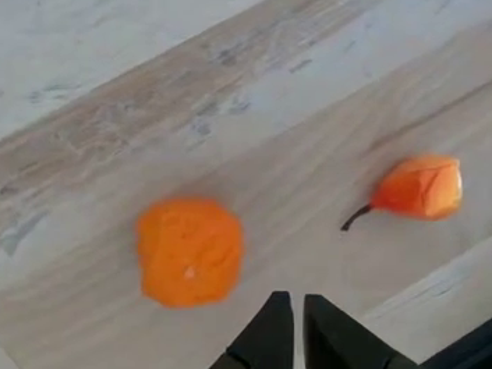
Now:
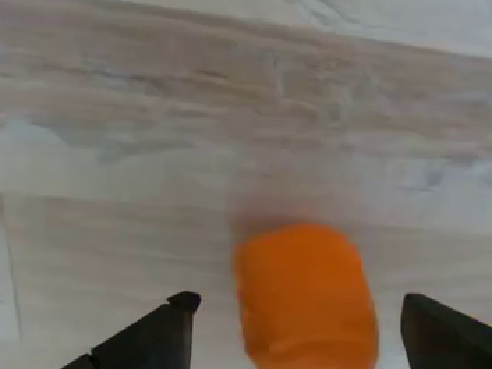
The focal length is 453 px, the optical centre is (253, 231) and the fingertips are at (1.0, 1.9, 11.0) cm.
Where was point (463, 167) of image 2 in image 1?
[214, 113]
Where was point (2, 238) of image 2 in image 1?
out of view
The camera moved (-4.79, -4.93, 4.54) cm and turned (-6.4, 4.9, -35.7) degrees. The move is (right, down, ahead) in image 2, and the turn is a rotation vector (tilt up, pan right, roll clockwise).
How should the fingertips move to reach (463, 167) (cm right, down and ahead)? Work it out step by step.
Match in image 1: (214, 113)
Lens distortion: small
With the camera's turn undone = (214, 113) rotated by (6.4, -4.9, 35.7) degrees = (270, 47)
Parallax in x = 270 - 463 = -193 px
Pixels from centre = 270 - 253 = 17 px
Depth = (focal length · move right - pixels from centre · move ahead) / parallax = (453 · (-4.79) - 17 · 4.54) / (-193) = (-2169.87 - 77.18) / (-193) = -2247.05 / (-193) = 11.6 cm
Right of the camera = (x - centre x) · depth / focal length = (463 - 253) · 11.6 / 453 = 5.4 cm
Down from the camera = (y - centre y) · depth / focal length = (167 - 231) · 11.6 / 453 = -1.6 cm
Offset = (right, down, depth) - fingertips = (5.4, -1.6, 11.6) - (1.0, 1.9, 11.0) = (4.4, -3.5, 0.6) cm
Would closing now pinch that exact spot? no
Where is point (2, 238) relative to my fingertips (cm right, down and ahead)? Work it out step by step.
Match in image 1: out of view, so can't triangulate
Estimated depth ≈ 11.4 cm
Right of the camera = (x - centre x) · depth / focal length = (2 - 253) · 11.4 / 453 = -6.3 cm
Down from the camera = (y - centre y) · depth / focal length = (238 - 231) · 11.4 / 453 = 0.2 cm
Offset = (right, down, depth) - fingertips = (-6.3, 0.2, 11.4) - (1.0, 1.9, 11.0) = (-7.3, -1.7, 0.4) cm
Would closing now pinch that exact spot? no
